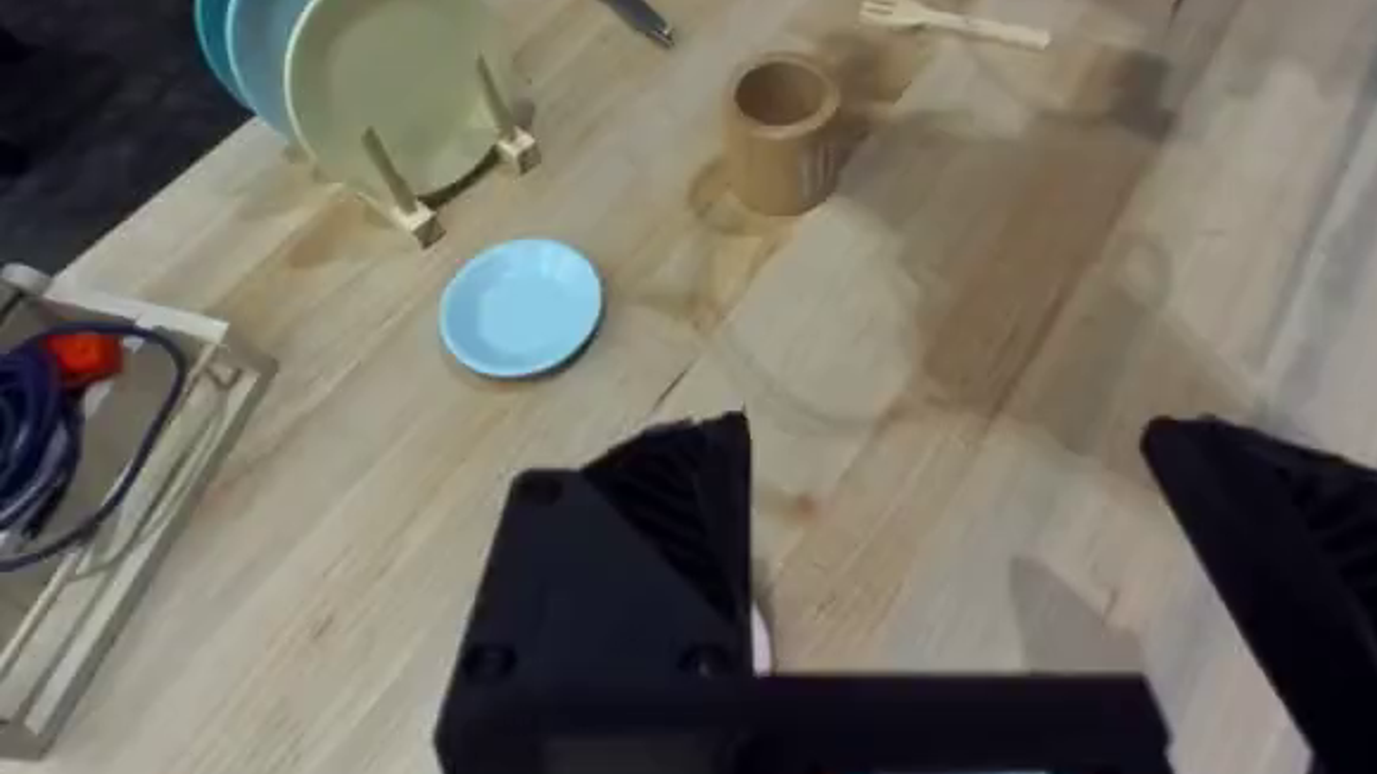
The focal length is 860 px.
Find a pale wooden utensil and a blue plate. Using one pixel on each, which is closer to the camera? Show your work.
Pale wooden utensil: pixel (889, 10), depth ≈ 52.7 cm
Blue plate: pixel (518, 316), depth ≈ 42.8 cm
Compare the depths: 42.8 < 52.7
Closer to the camera: blue plate
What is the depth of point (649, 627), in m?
0.109
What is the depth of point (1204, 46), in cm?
50.5
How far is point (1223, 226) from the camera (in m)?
0.441
